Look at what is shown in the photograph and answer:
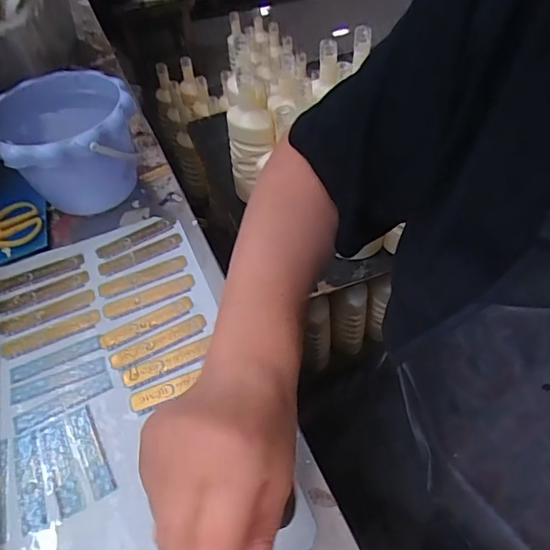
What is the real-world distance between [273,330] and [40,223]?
0.387 m

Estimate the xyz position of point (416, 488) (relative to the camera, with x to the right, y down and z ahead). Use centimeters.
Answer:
(9.2, 13.8, 30.0)

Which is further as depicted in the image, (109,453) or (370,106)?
(109,453)

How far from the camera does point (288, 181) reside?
1.214 feet

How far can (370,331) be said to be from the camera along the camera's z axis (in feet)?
3.388

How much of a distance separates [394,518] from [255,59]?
1.687m

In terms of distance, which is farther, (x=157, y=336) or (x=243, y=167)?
(x=243, y=167)

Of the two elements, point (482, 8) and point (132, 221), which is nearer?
point (482, 8)

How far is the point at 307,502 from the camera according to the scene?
359 mm

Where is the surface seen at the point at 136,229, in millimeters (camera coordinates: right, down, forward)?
(-157, -51, 568)

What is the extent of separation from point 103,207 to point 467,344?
0.472m

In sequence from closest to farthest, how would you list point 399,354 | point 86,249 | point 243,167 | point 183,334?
point 399,354 → point 183,334 → point 86,249 → point 243,167

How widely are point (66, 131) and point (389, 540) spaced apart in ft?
1.960

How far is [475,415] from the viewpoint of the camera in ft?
0.766

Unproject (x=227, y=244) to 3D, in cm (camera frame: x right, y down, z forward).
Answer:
(-12.3, -8.0, 129.4)

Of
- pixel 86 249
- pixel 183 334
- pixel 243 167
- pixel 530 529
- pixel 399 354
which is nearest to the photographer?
pixel 530 529

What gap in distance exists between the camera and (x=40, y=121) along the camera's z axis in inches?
24.57

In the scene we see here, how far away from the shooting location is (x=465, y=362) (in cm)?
24.2

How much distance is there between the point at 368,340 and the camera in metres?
1.038

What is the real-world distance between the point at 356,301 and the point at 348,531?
587 mm

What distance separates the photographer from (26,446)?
0.410 m

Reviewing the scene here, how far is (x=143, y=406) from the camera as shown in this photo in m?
0.422

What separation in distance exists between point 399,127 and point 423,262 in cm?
8.0
